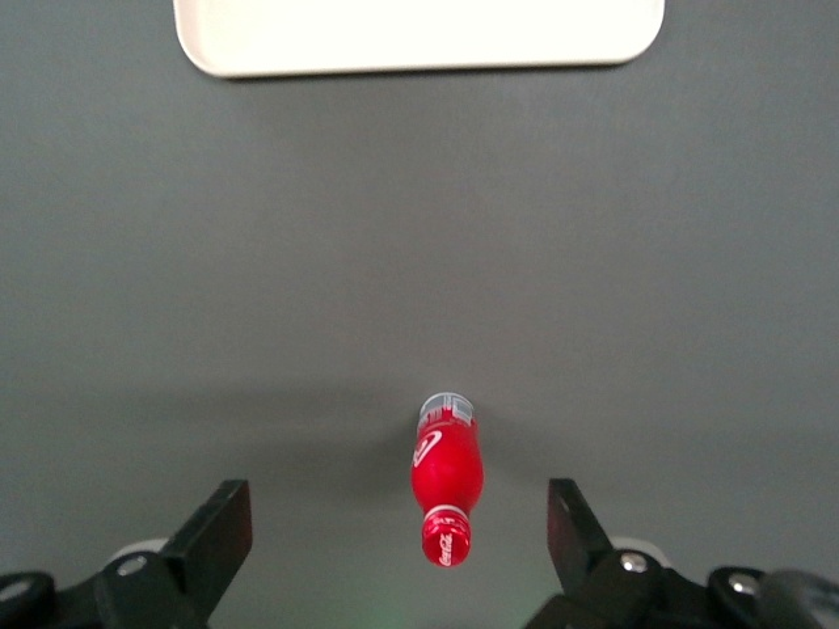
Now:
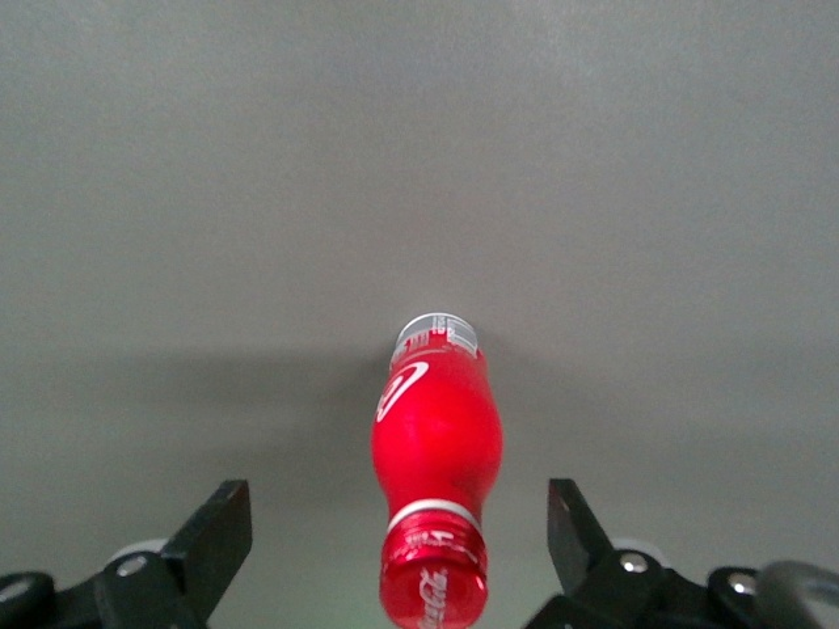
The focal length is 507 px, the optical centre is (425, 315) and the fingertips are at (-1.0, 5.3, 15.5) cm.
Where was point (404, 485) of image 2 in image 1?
[430, 498]
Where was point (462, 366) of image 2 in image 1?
[461, 432]
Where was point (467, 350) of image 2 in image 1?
[464, 421]
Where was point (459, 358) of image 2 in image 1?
[459, 427]
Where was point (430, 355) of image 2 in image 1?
[443, 426]
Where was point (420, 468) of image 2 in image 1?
[438, 490]
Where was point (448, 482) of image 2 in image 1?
[453, 497]
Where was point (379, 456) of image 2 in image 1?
[416, 485]
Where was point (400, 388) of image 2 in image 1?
[427, 447]
